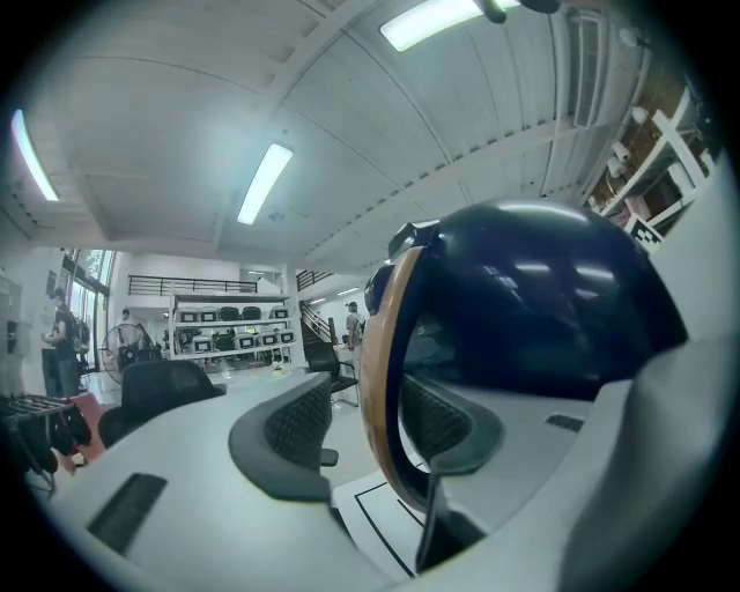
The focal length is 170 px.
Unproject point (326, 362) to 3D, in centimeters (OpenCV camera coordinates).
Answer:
(-59.9, 104.6, 237.7)

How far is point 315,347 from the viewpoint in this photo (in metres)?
2.449

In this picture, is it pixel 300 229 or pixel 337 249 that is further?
pixel 337 249

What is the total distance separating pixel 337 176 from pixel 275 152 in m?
0.904

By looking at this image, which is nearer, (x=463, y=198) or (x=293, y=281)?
(x=463, y=198)

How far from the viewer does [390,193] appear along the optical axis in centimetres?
227.0

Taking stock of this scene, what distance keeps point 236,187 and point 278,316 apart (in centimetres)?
204.7

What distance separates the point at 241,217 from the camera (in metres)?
1.622

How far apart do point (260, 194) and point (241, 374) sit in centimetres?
234.9

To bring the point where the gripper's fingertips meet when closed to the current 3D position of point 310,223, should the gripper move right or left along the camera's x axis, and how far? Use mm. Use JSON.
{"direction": "left", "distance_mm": 946}

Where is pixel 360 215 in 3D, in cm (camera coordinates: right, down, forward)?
(-12.9, -121.5, 270.1)

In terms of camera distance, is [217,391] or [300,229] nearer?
[217,391]

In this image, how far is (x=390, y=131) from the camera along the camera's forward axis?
1.321 m

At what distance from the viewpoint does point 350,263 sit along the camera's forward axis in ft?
15.420

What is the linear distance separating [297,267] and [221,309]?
1.832 metres

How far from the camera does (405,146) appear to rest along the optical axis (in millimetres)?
1512

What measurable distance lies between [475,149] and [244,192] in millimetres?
2799

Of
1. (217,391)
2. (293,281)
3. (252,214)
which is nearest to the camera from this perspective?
(217,391)

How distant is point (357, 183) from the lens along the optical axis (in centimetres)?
198.1

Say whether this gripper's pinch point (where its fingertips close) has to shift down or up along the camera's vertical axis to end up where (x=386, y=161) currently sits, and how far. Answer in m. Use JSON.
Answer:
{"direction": "up", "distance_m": 1.510}

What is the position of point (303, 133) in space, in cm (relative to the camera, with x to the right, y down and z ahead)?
(-57.9, -140.9, 119.5)

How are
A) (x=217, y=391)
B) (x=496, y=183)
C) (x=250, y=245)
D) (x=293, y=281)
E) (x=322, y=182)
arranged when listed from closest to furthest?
(x=217, y=391) < (x=322, y=182) < (x=496, y=183) < (x=250, y=245) < (x=293, y=281)

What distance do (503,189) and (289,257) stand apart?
4271 millimetres

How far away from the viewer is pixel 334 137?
1.306 m

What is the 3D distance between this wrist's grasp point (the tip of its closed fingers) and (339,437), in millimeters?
2118

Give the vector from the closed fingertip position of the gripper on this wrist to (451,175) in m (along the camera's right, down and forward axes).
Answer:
(1.033, -1.494, 1.714)

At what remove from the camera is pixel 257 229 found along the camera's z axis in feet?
8.045
